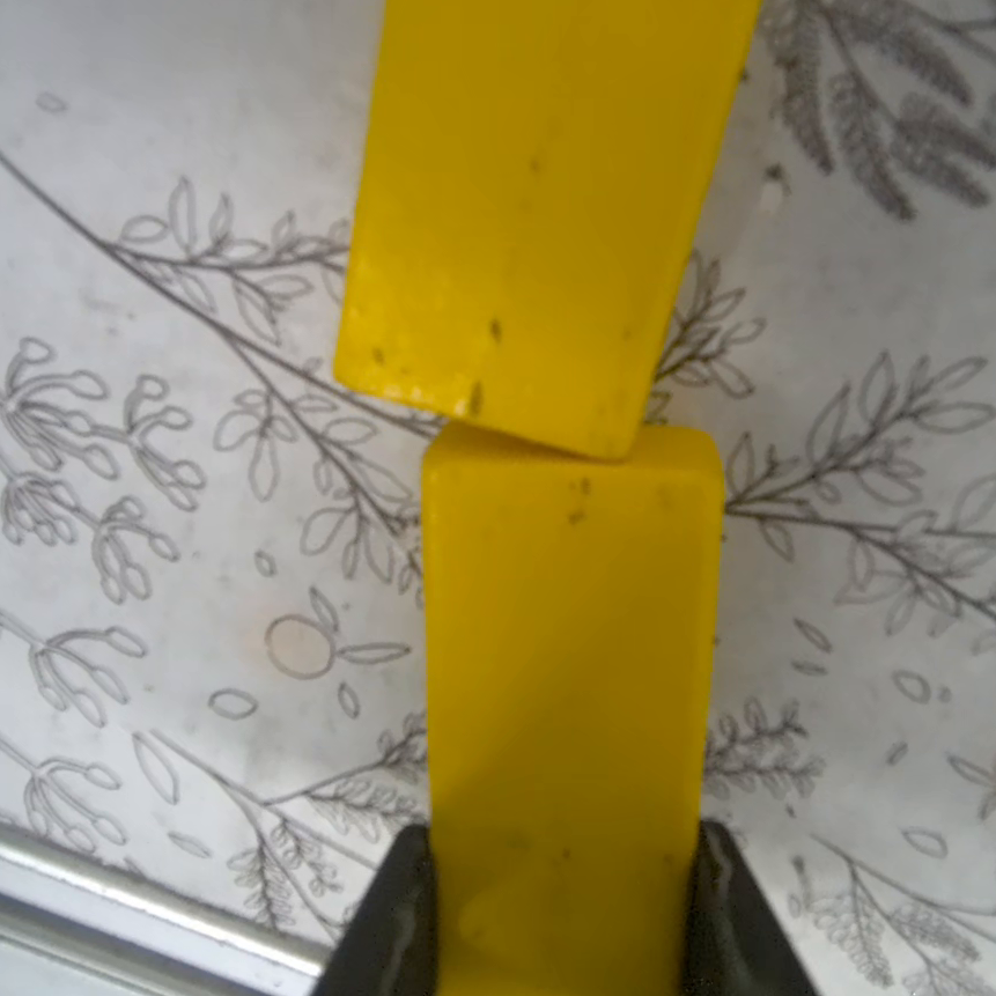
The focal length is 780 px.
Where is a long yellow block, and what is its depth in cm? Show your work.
Location: (567, 550)
Edges: (430, 771), (700, 771)
Size in pixels = 700 − 430 = 270 px
True size ≈ 2.8 cm
Depth = focal length × true size / size in pixels = 780 × 2.8 / 270 = 8.1 cm
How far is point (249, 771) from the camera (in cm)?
11.0
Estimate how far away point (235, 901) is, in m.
0.119
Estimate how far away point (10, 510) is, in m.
0.099
